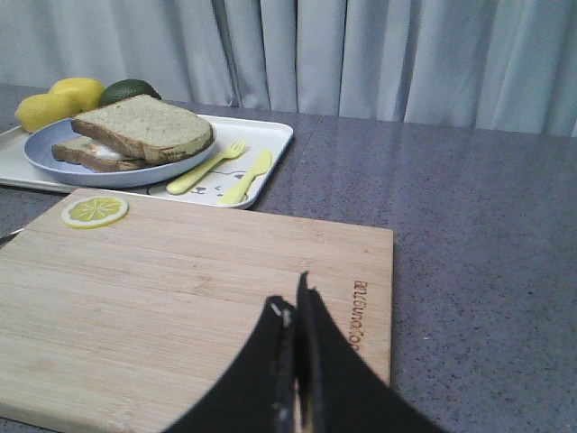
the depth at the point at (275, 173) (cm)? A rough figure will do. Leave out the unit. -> 56
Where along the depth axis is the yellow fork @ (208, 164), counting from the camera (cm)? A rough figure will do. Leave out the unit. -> 55
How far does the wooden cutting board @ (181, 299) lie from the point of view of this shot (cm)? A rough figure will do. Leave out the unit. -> 33
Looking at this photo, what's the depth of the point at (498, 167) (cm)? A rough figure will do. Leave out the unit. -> 59
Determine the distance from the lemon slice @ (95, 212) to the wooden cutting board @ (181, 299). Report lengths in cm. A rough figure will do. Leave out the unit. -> 16
